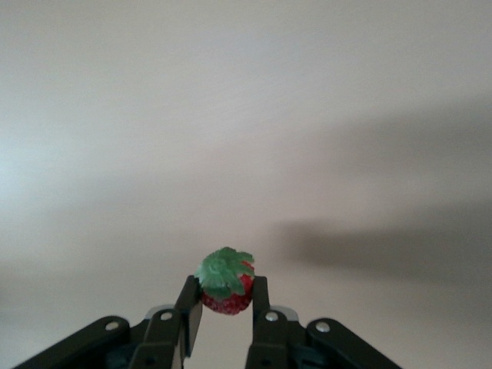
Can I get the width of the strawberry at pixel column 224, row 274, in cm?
approximately 2.8 centimeters

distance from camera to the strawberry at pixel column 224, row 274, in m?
approximately 0.142 meters

